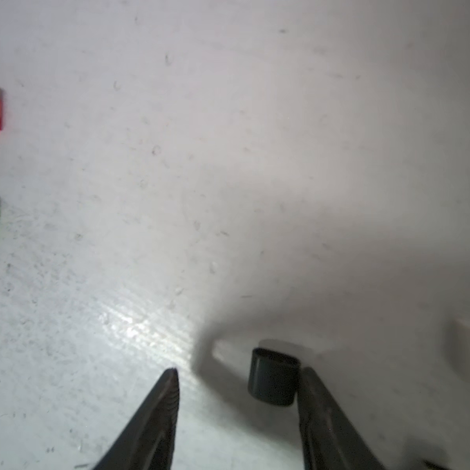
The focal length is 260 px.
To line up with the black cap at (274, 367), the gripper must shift right.
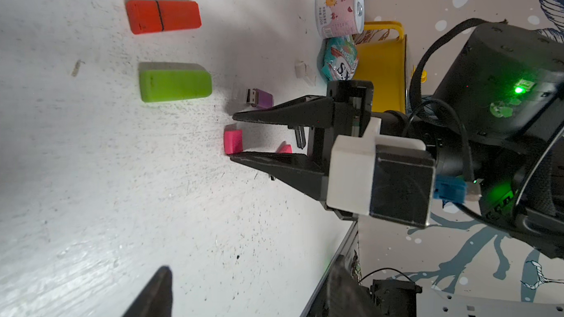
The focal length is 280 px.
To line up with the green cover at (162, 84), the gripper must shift left.
